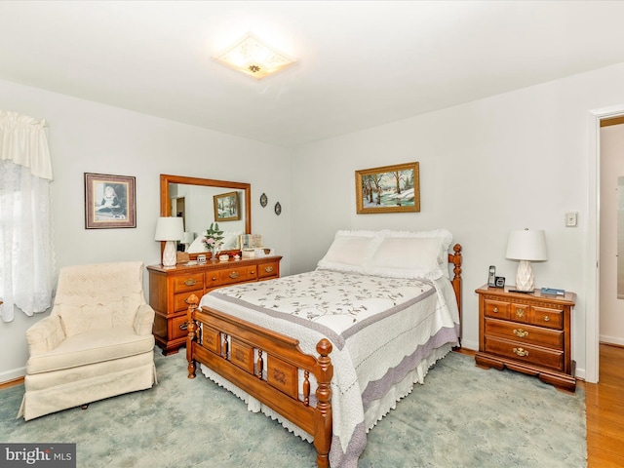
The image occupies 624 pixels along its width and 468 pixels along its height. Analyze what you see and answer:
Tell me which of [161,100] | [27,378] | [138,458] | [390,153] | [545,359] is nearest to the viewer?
[138,458]

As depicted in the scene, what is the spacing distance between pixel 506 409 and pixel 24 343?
4053 mm

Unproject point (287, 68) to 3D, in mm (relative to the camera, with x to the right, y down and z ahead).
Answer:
(-198, -1319, 2467)

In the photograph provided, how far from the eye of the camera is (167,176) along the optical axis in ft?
12.0

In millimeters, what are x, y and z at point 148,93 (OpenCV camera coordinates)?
(-1545, -1333, 2926)

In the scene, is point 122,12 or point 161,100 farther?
point 161,100

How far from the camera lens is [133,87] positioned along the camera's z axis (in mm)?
2799

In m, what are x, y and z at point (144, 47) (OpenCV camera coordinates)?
(-1.17, -1.31, 2.17)

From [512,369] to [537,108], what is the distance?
2355mm

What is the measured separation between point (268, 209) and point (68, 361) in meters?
3.15

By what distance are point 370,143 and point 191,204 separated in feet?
7.97

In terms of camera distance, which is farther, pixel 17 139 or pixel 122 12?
pixel 17 139

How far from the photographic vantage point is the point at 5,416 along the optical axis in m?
2.15

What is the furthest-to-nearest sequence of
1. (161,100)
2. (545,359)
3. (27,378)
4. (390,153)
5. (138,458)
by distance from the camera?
(390,153) → (161,100) → (545,359) → (27,378) → (138,458)

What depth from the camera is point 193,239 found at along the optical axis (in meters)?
3.91

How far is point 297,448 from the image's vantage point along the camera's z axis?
183cm

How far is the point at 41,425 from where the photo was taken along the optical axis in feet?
6.73

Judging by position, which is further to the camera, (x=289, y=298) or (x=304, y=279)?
(x=304, y=279)

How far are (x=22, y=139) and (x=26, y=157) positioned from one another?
152 millimetres

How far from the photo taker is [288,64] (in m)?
2.32

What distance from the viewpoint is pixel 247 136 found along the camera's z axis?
4414mm

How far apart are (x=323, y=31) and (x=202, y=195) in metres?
2.65

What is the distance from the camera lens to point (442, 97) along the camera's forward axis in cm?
307
